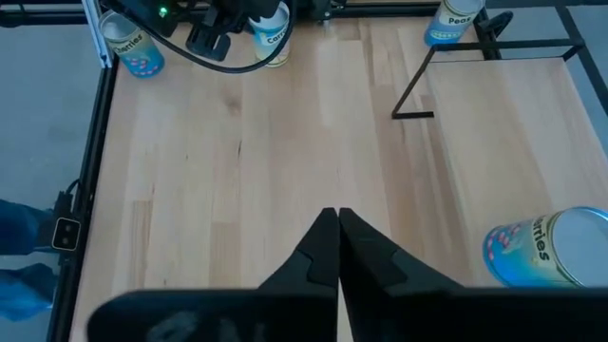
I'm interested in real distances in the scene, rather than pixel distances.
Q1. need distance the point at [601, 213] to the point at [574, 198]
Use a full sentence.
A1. The distance separating the point at [601, 213] and the point at [574, 198] is roughly 12.5 cm.

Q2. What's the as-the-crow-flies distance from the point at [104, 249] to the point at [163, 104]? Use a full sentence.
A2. The straight-line distance between the point at [104, 249] and the point at [163, 104] is 26.2 cm.

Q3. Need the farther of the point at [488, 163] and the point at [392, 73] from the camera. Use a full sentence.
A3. When the point at [488, 163] and the point at [392, 73] are compared by camera distance, the farther is the point at [392, 73].

